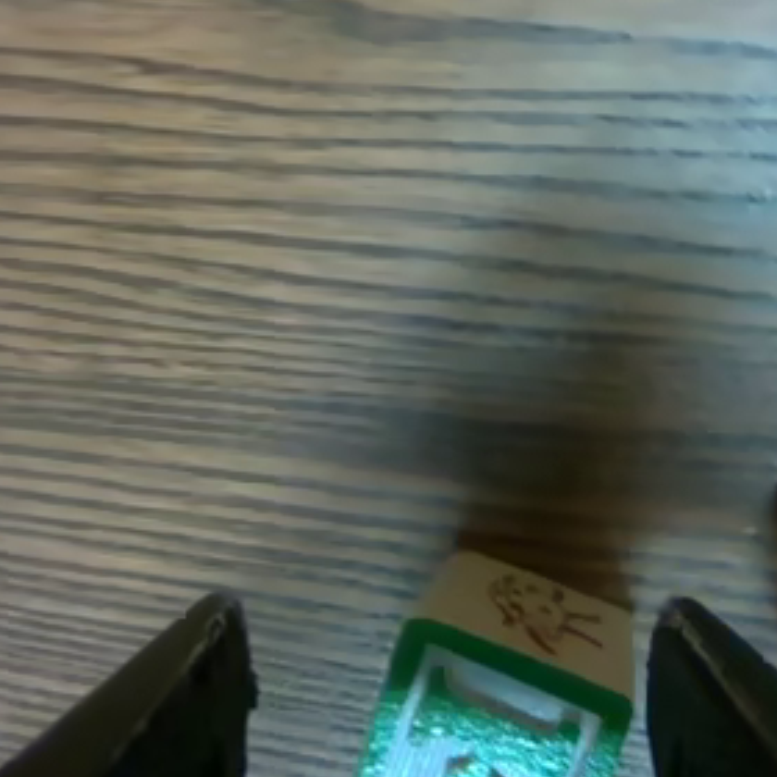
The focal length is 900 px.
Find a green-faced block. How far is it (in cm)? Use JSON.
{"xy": [495, 722], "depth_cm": 10.2}
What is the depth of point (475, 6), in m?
0.14
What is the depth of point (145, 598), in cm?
15.0
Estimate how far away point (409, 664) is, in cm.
10.5
